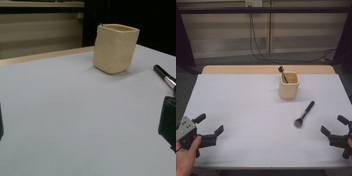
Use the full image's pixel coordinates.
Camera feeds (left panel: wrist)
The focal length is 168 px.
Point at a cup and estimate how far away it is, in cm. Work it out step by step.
Pixel: (114, 48)
Endpoints: (94, 44), (133, 53)
Apparent span = √((133 - 94)² + (53 - 44)²) = 40 px
Actual span ≈ 9.8 cm
Distance from the camera = focal length × actual span / apparent span = 168 × 9.8 / 40 = 41.2 cm
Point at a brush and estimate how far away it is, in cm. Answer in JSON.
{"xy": [173, 82], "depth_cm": 38.2}
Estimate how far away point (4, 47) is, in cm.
151.6
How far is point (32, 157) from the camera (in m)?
0.208
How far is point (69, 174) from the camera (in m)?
0.193
